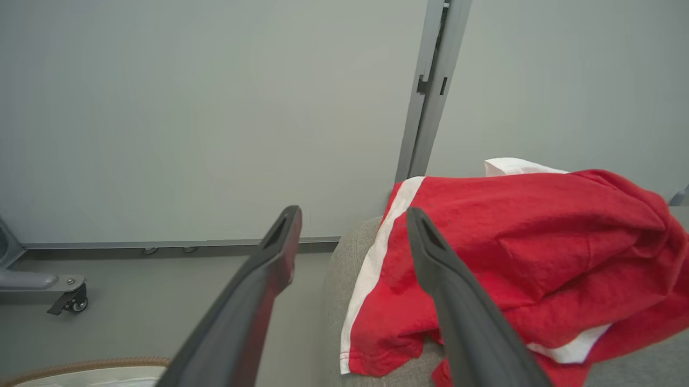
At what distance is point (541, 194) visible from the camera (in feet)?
0.620

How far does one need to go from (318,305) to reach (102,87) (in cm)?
61.6

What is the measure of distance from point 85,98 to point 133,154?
125 millimetres

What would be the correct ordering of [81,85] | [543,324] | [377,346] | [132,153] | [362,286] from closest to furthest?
[543,324]
[377,346]
[362,286]
[81,85]
[132,153]

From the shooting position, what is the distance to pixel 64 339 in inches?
19.96

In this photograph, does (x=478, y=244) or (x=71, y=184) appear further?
(x=71, y=184)

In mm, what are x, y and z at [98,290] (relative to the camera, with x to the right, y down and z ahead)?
(-597, 238, 610)

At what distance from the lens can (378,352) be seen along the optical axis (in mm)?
211

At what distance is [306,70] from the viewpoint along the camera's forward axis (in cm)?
49.0

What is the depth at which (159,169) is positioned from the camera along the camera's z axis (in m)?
0.553

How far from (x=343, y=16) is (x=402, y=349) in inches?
19.65

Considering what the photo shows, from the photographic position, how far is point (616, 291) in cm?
15.6

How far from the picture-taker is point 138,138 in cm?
51.3

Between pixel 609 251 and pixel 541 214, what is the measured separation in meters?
0.042

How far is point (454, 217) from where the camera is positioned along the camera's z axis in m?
0.229

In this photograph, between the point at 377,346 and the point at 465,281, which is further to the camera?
the point at 377,346

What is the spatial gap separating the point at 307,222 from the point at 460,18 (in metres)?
0.546

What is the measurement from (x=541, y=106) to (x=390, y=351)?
63.6 centimetres

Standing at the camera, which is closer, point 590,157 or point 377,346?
point 377,346

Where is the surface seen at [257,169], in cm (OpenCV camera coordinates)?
(-19.3, -5.1, 58.4)

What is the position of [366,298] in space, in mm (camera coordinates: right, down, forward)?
(22, 104, 258)

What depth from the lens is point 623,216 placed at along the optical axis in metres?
0.151

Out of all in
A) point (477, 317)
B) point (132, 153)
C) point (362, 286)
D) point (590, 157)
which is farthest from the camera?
point (590, 157)
